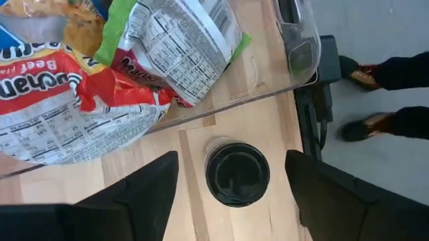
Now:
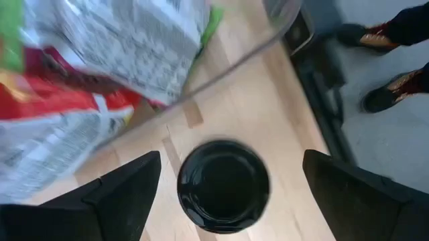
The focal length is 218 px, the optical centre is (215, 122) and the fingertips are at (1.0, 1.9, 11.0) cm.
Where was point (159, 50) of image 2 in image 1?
[203, 65]
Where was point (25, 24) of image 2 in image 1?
[123, 32]
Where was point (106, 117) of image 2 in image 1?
[158, 109]
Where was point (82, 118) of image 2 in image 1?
[148, 109]
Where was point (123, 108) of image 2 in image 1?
[166, 104]
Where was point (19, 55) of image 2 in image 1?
[110, 53]
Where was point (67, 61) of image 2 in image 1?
[138, 62]
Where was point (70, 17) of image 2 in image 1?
[154, 32]
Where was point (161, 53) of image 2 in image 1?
[204, 67]
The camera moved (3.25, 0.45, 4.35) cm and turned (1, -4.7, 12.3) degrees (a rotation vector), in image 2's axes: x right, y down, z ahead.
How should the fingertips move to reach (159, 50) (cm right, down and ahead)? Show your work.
Same point in image 1: (203, 65)
Lens distortion: small
Without the rotation = (203, 65) rotated by (-1, 4.7, -12.3) degrees = (209, 71)
Parallax in x = 209 − 159 = 50 px
Pixels from centre = 209 − 215 = -6 px
Depth = (focal length × move right − pixels from centre × move ahead) ÷ parallax = (218 × 3.25 − (-6) × 4.35) ÷ 50 = (708.5 − (-26.1)) ÷ 50 = 734.6 ÷ 50 = 14.7 cm
Right of the camera = (x − centre x) × depth ÷ focal length = (159 − 215) × 14.7 ÷ 218 = -3.8 cm
Down from the camera = (y − centre y) × depth ÷ focal length = (50 − 122) × 14.7 ÷ 218 = -4.9 cm
From the fingertips = (right, down, depth) − fingertips = (-3.8, -4.9, 14.7) − (1.0, 1.9, 11.0) = (-4.8, -6.8, 3.7) cm
Would closing now pinch that exact spot? no
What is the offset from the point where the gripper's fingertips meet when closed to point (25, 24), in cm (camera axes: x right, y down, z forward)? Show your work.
Same point in image 1: (123, 32)
Lens distortion: small
Without the rotation = (123, 32) rotated by (-1, 4.7, -12.3) degrees = (128, 58)
Parallax in x = 128 − 25 = 103 px
Pixels from centre = 128 − 215 = -87 px
Depth = (focal length × move right − pixels from centre × move ahead) ÷ parallax = (218 × 3.25 − (-87) × 4.35) ÷ 103 = (708.5 − (-378.45)) ÷ 103 = 1086.95 ÷ 103 = 10.6 cm
Right of the camera ≈ -9.4 cm
Down from the camera ≈ -4.9 cm
From the fingertips = (right, down, depth) − fingertips = (-9.4, -4.9, 10.6) − (1.0, 1.9, 11.0) = (-10.4, -6.8, -0.4) cm
Would closing now pinch that exact spot? no
